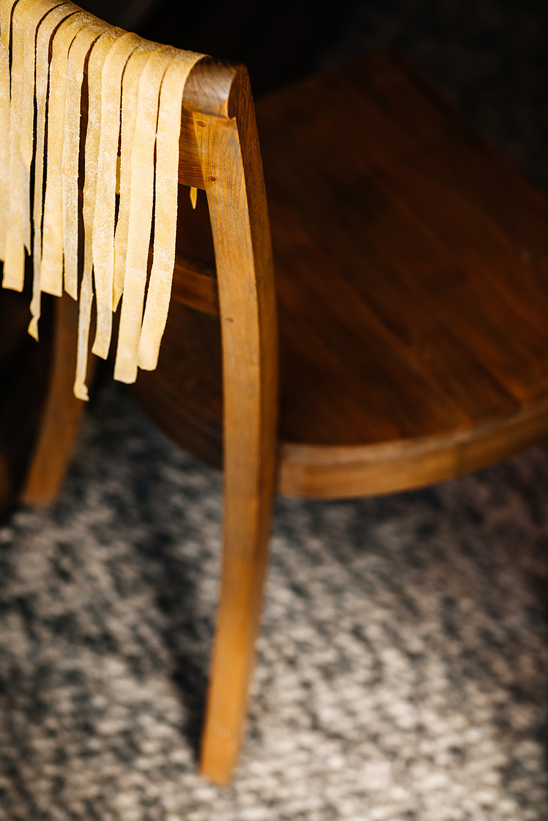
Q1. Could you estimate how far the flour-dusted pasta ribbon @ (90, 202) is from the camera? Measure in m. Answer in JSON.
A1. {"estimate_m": 0.899}

